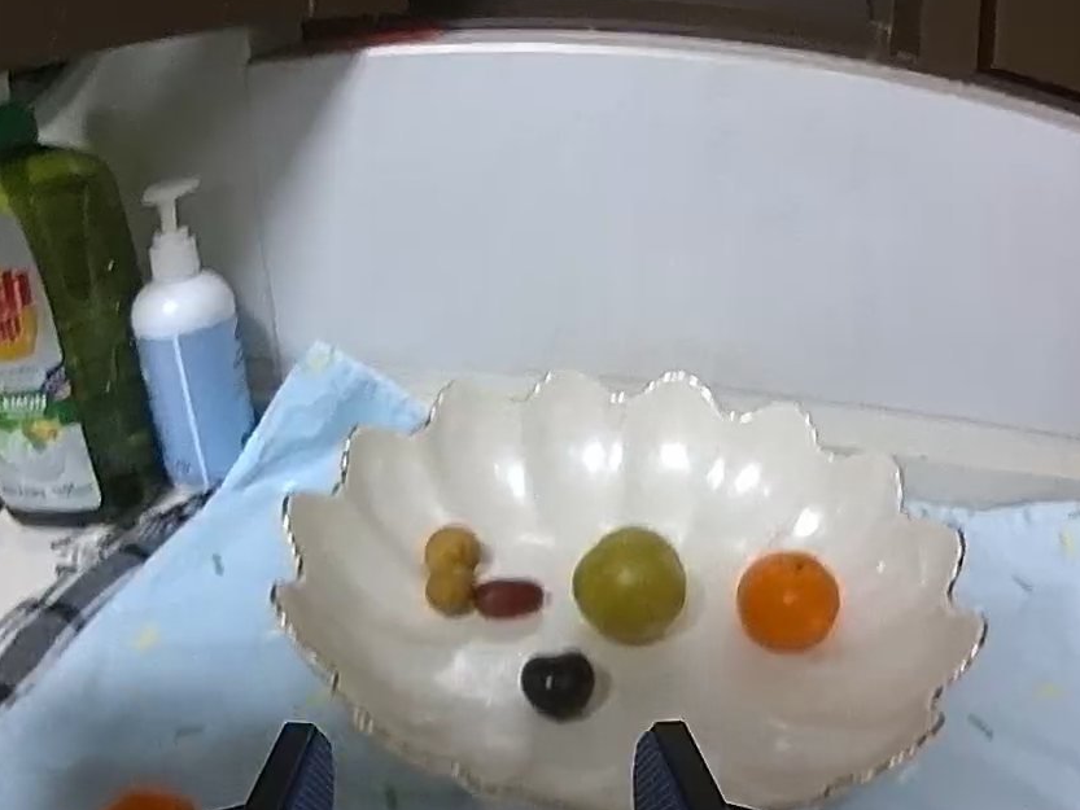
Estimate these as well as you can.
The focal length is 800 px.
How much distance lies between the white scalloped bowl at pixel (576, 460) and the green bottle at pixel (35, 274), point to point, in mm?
305mm
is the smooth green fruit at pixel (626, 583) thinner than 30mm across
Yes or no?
no
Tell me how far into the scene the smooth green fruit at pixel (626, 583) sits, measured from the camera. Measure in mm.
326mm
